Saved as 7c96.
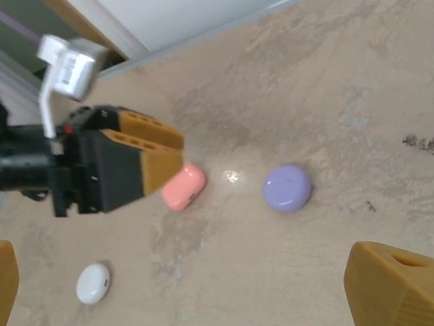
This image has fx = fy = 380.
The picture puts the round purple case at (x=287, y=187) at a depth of three hundred seventy-nine millimetres.
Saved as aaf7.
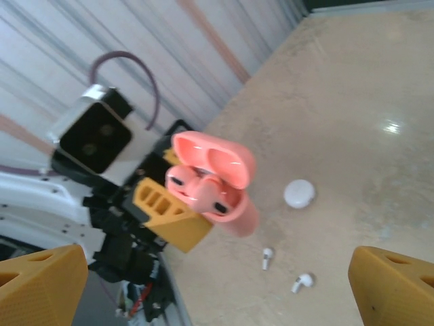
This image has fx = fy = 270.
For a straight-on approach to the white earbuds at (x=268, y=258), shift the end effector seventy-eight millimetres to the right and two hundred forty-five millimetres down.
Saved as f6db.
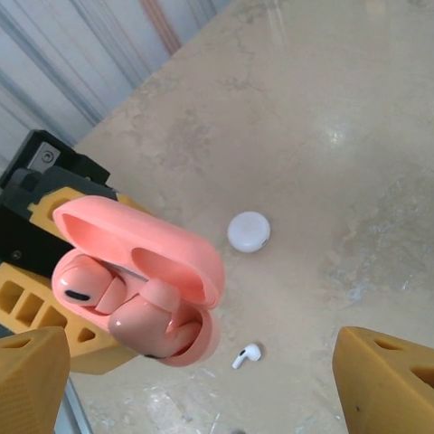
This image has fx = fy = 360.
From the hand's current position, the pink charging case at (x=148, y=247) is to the left.
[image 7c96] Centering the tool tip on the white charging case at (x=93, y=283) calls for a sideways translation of one hundred twelve millimetres to the left.
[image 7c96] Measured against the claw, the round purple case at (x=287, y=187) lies right.
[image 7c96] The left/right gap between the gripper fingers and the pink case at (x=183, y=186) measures two millimetres to the right.
